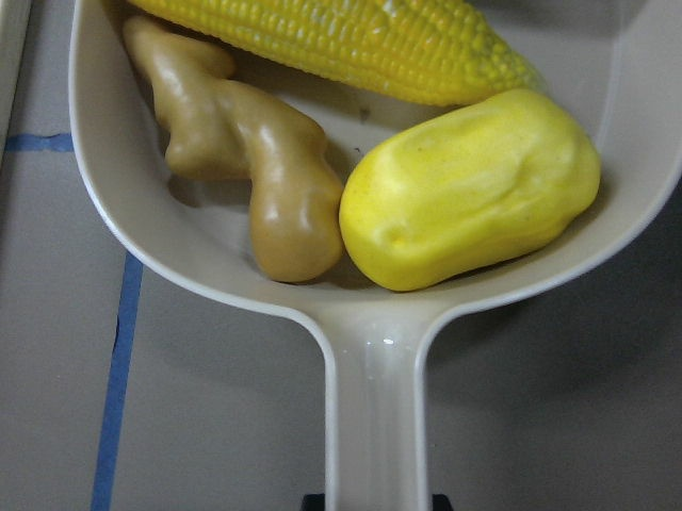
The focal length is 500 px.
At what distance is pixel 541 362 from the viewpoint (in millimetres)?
201

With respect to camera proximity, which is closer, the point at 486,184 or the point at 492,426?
the point at 486,184

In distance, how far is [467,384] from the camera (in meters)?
0.204

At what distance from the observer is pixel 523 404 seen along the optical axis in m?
0.200

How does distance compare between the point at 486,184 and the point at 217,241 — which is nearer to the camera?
the point at 486,184

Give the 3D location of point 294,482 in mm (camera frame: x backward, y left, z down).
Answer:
(-212, 20, 96)

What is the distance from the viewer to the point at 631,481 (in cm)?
19.1

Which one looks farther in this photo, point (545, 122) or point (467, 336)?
point (467, 336)

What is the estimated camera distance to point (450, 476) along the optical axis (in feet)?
0.659

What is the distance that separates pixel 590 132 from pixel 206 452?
0.708 feet

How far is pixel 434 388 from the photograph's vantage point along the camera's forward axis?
8.12 inches

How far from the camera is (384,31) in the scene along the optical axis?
180 millimetres

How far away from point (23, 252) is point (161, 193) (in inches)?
3.94

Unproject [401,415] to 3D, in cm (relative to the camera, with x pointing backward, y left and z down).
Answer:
(-14.1, -1.7, 4.5)

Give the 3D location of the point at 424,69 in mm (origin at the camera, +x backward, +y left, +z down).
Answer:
(-184, -31, -70)

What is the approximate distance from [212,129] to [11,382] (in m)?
0.166

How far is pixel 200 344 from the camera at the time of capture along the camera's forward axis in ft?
0.745

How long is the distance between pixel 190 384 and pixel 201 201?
0.084 metres

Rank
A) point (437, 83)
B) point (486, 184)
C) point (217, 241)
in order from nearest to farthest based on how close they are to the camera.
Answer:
point (486, 184) → point (437, 83) → point (217, 241)

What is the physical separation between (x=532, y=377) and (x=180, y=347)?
154mm

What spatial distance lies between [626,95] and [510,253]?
0.088 meters

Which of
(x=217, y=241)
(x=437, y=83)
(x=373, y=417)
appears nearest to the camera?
(x=373, y=417)

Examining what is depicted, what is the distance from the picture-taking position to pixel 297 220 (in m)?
0.181
